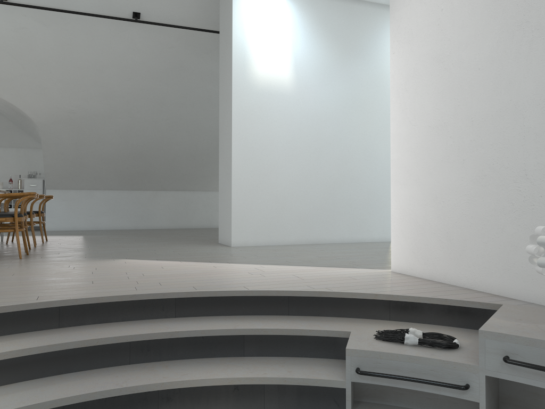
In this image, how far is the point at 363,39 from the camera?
7479mm

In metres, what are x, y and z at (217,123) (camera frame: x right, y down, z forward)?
(-1.16, -1.41, 9.90)

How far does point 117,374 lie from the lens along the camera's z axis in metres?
2.63

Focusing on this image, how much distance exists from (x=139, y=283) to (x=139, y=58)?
18.7 feet

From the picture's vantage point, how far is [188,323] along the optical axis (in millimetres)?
3057

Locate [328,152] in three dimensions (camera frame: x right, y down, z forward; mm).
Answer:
(857, -584, 7203)

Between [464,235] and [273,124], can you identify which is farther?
[273,124]

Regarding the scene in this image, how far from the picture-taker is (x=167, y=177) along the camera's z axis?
10.9 metres

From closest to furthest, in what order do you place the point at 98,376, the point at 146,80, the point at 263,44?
the point at 98,376 < the point at 263,44 < the point at 146,80

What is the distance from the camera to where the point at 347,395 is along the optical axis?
2524mm

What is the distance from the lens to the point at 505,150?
3081 millimetres

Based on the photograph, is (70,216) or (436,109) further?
(70,216)

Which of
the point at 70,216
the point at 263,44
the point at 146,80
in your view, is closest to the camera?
the point at 263,44

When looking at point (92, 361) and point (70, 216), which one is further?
point (70, 216)

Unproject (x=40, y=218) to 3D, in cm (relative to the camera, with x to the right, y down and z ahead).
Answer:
(-354, 42, 718)

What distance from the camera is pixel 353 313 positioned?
321cm

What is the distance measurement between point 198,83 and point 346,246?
4394 millimetres

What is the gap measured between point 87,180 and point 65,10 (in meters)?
4.26

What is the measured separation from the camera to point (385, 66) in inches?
300

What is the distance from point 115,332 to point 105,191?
8.53 metres

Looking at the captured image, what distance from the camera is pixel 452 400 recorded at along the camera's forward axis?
2.50 m

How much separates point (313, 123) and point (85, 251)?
12.0 feet

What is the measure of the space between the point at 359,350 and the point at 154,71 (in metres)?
7.20
